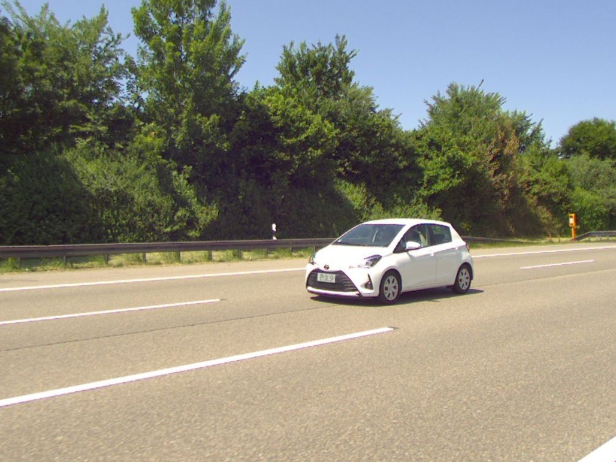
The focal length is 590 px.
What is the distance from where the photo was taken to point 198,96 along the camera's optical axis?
105 ft

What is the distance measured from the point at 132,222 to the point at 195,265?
287 inches

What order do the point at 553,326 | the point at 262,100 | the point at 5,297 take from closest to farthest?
the point at 553,326 → the point at 5,297 → the point at 262,100

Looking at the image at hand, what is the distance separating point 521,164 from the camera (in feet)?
184

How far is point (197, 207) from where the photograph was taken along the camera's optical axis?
2746cm

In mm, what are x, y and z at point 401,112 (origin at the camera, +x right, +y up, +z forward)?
(7328, 9087, 48368)

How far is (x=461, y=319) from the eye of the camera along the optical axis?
9150 mm

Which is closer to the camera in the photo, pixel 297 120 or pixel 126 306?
pixel 126 306

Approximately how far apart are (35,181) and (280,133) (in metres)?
13.3

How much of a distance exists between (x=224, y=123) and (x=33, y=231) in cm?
1280

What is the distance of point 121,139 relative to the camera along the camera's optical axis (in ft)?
91.6

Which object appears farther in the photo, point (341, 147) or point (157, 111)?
point (341, 147)

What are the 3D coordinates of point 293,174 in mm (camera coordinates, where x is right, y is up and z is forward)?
(-888, 3050, 33255)

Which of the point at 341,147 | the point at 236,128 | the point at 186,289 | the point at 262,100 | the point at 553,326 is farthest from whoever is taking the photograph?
the point at 341,147

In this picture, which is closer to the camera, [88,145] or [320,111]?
[88,145]

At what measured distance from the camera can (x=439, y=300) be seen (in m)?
11.3

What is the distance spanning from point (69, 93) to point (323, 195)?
15.3m

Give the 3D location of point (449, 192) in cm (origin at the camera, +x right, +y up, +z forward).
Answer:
(955, 253, 4210)

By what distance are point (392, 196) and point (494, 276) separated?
23.9 m

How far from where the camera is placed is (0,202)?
827 inches

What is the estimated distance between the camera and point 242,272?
53.4 ft

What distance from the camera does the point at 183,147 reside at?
2802 centimetres

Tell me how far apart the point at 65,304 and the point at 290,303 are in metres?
3.84
